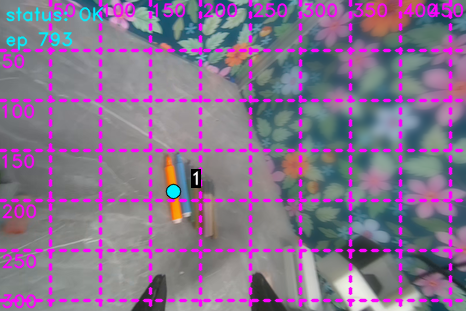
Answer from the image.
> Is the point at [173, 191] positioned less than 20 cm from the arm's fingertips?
Nope
